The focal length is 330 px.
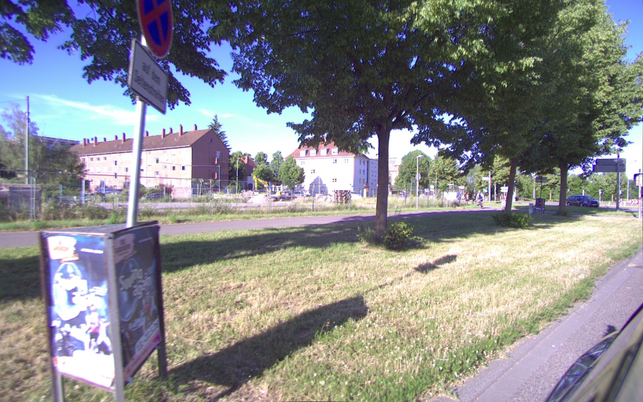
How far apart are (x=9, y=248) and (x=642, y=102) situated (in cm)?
3105

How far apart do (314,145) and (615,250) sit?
25.3 ft

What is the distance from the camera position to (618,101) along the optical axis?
64.7 ft

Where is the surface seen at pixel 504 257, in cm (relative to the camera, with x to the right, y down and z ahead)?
(417, 128, 741)

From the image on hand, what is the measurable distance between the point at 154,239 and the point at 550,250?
34.0 feet

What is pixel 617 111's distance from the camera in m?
20.5

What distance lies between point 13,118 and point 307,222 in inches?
2123

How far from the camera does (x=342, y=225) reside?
13.8 metres

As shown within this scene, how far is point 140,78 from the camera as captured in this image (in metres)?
2.07

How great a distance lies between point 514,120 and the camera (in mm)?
12611

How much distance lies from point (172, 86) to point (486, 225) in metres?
15.4

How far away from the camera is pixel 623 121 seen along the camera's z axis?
20.2 metres

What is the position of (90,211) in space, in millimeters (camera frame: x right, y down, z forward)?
(-9400, 576, 13766)

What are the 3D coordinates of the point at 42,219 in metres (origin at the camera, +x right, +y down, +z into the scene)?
(-10.42, 0.81, 12.63)

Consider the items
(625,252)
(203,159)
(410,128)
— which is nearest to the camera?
(625,252)

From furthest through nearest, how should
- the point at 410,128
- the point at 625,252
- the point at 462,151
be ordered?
the point at 462,151 → the point at 410,128 → the point at 625,252

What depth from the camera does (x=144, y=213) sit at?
15185mm

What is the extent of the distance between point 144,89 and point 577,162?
26718mm

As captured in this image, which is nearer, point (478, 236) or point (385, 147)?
point (385, 147)

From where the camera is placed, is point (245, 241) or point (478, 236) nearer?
point (245, 241)

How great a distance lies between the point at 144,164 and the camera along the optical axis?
6739 centimetres

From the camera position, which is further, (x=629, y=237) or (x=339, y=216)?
(x=339, y=216)

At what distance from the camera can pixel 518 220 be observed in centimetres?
1544
